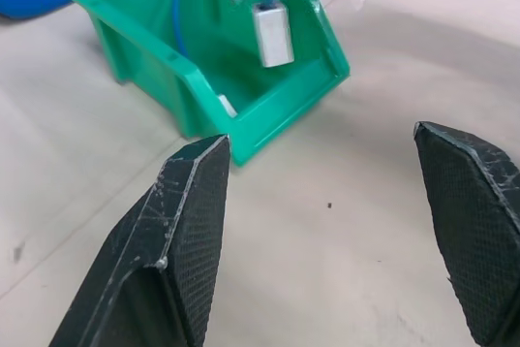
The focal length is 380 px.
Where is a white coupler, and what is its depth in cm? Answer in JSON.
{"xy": [271, 35], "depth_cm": 22.8}
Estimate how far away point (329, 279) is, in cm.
21.0
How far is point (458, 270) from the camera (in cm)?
7.8
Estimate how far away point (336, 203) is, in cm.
24.2
